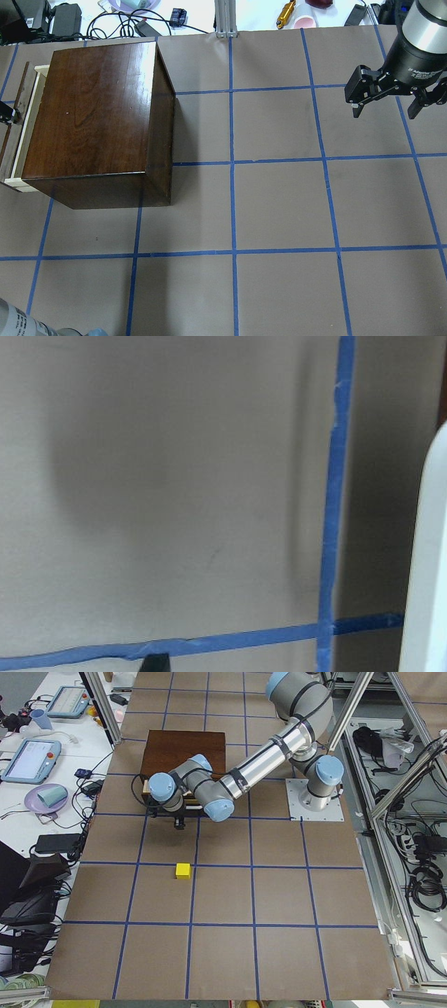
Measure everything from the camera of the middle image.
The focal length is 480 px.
Query: For the log: distance between the white handle at column 438, row 557 and the point at column 305, row 546 in centimetres? A rough figure will do. Just the number.
Result: 15
Query: Which has more distance from the camera: the white handle at column 438, row 557 or the point at column 347, row 578?
Result: point at column 347, row 578
Query: How far back is the point at column 289, row 578 relative to the point at column 132, row 376, as seen by the camera in centimetres? A rough figure will do. Just the number.
Result: 5
Query: What distance is the point at column 298, row 435 from the camera at in centimetres? A rough figure will do. Just the number.
Result: 26
